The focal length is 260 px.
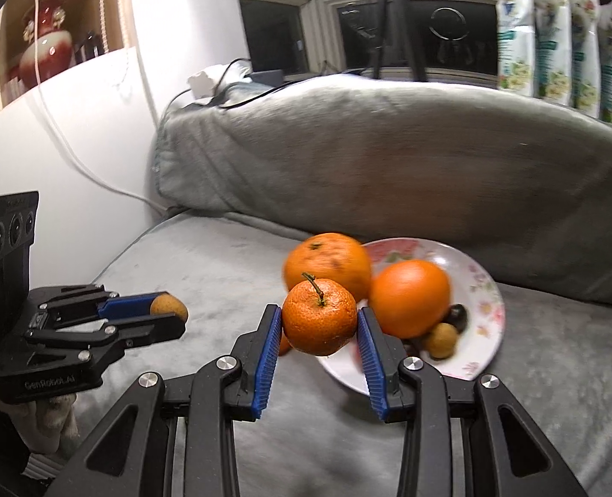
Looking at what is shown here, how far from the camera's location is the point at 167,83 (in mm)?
420

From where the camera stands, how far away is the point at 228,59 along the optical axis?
51.8 cm

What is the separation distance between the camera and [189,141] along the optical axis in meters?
0.40

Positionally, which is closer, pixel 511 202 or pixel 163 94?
pixel 511 202

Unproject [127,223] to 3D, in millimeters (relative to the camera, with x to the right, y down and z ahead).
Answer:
(-364, -51, 446)

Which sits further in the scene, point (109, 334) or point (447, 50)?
point (447, 50)

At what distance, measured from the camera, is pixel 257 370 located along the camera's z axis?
3.04 inches

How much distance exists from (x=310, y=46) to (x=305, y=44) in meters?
0.02

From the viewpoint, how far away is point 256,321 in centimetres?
26.5

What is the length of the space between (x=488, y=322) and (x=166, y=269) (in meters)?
0.42

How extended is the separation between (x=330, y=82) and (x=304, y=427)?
322 millimetres

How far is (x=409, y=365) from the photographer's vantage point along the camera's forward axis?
75 mm

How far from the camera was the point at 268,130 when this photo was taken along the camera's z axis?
0.28 metres

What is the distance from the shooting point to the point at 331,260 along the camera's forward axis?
19.2cm

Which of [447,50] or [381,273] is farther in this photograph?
[447,50]

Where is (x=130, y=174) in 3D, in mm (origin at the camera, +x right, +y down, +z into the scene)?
(-352, -147, 427)

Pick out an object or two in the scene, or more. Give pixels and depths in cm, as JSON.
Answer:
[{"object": "floral plate", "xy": [486, 293], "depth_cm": 20.0}, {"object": "dark fruit", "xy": [458, 315], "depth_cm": 19.1}, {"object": "smooth orange", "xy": [409, 297], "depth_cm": 18.2}, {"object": "small stemmed mandarin", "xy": [319, 316], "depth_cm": 10.9}]

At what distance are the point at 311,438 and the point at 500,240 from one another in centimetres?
25.3
